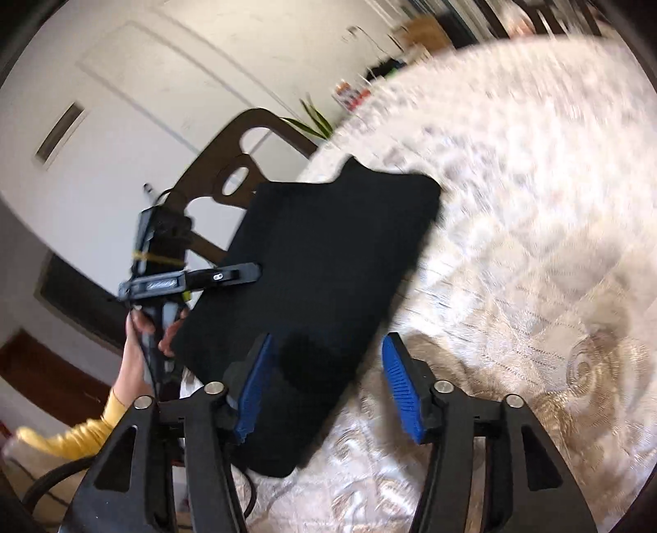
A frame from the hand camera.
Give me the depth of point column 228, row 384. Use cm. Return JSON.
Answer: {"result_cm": 8}
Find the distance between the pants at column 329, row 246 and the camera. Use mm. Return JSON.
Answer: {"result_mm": 184}
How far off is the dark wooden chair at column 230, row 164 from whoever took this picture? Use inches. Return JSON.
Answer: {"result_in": 21}
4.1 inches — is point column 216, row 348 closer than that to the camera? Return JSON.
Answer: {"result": false}
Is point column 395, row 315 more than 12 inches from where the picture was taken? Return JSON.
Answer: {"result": false}
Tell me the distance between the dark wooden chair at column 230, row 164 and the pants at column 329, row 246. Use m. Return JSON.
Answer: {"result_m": 0.49}
